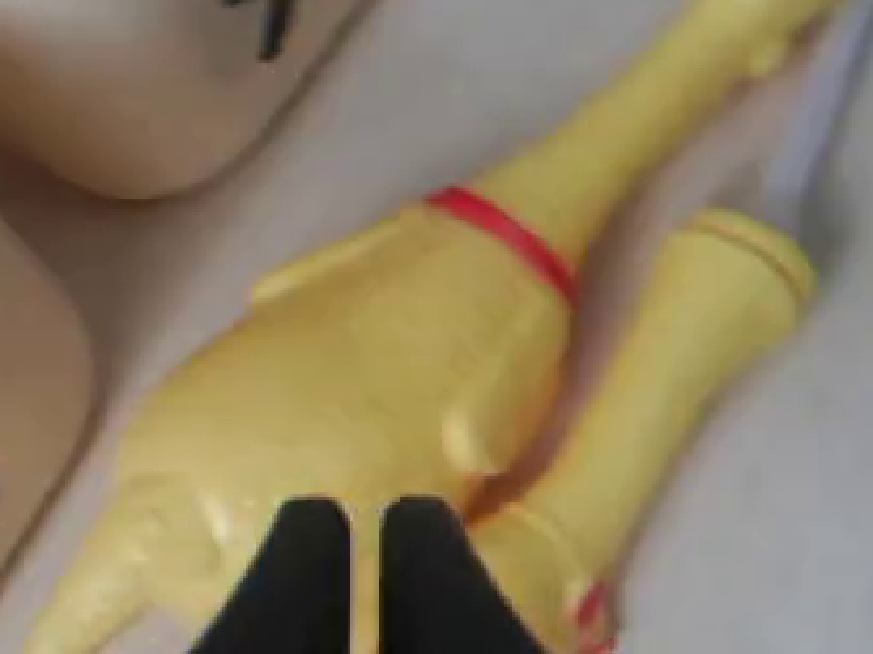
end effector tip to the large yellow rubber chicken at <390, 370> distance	17 centimeters.
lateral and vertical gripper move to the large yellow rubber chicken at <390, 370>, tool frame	1 centimeter right, then 6 centimeters down.
